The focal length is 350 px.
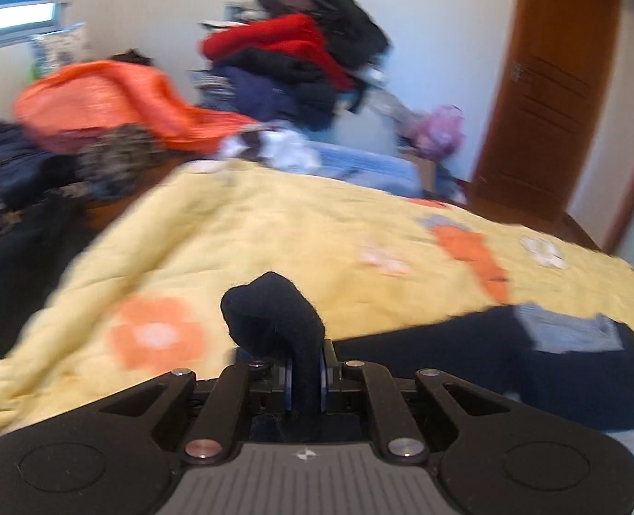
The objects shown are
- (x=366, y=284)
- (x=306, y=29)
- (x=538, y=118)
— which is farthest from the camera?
(x=538, y=118)

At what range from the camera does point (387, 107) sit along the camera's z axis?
157.0 centimetres

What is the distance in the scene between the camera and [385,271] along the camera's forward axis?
388 millimetres

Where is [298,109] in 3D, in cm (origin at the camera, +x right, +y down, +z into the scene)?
(-7.4, -61.8, 135.0)

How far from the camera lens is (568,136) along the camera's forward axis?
1912mm

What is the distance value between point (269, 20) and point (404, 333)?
1451 mm

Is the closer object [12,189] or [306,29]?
[12,189]

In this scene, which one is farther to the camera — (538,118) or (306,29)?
(538,118)

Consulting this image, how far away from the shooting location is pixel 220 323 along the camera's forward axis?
0.982ft

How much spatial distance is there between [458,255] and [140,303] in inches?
15.66

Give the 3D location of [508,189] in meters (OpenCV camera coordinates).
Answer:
(1.396, -0.498, 2.205)

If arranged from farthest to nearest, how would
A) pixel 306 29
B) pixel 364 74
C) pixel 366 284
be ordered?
1. pixel 364 74
2. pixel 306 29
3. pixel 366 284

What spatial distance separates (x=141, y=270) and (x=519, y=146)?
8.080 ft

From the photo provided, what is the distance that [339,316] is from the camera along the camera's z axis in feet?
1.068

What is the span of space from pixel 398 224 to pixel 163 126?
44.2 cm

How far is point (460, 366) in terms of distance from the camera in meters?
0.295

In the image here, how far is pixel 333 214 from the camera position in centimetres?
47.2

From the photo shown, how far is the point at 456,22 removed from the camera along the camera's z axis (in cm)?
165.7

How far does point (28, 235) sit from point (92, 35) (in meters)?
2.286

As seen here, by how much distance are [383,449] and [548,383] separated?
1.025ft

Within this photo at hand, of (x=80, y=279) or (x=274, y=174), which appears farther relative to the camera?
(x=274, y=174)

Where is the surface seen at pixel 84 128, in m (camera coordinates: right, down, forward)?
(-0.411, -0.234, 0.482)

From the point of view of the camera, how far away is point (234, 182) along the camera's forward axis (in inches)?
18.43
